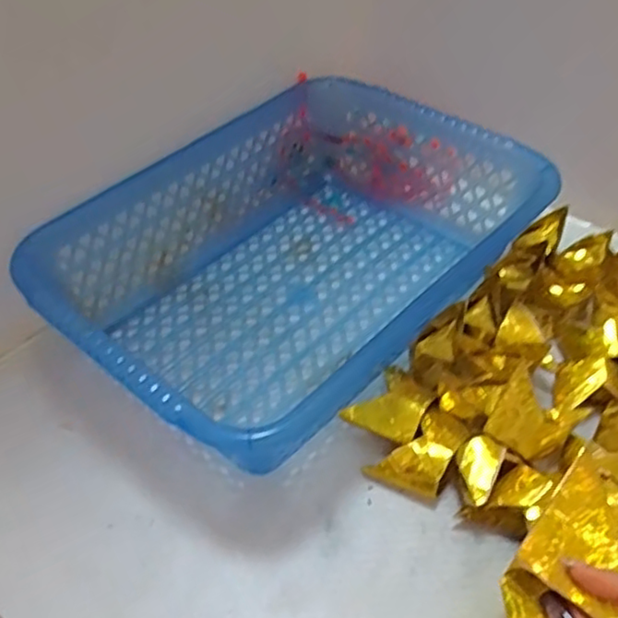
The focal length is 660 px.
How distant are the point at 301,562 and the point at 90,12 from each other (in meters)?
0.283

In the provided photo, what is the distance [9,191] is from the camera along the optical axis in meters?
0.346

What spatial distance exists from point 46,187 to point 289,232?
223 mm

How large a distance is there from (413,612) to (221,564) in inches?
4.13

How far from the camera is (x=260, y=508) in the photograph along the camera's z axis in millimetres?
378

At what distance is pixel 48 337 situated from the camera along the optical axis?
0.467 m

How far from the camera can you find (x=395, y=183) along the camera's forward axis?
565 mm

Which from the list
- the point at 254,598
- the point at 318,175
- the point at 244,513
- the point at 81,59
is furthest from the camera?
the point at 318,175

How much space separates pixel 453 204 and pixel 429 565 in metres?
0.293

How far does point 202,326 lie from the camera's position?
0.470m

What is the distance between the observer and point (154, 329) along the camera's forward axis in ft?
1.541

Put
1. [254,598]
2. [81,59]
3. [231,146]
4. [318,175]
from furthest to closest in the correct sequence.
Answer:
1. [318,175]
2. [231,146]
3. [254,598]
4. [81,59]

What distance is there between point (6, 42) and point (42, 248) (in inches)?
8.27

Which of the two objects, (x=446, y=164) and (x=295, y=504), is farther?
(x=446, y=164)

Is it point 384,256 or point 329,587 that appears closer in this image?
point 329,587

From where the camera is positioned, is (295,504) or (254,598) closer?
(254,598)

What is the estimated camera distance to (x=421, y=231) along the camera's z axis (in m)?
0.543

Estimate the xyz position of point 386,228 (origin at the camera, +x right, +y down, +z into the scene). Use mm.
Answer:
(64, -67, 545)

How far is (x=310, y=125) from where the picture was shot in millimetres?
565

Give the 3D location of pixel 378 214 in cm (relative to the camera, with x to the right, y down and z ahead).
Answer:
(5.9, -8.0, 55.8)

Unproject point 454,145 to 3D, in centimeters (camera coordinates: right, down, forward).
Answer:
(11.3, -12.7, 51.5)

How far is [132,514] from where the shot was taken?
14.64 inches

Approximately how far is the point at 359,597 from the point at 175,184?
0.307 m
